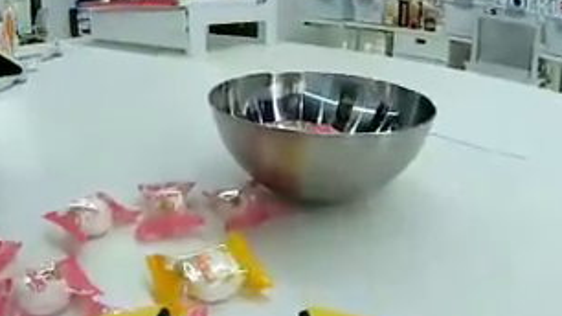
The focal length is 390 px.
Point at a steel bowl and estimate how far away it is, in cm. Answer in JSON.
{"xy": [316, 136], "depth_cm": 24.7}
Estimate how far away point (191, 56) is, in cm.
111.8
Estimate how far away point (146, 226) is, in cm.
28.8
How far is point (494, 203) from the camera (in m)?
0.310
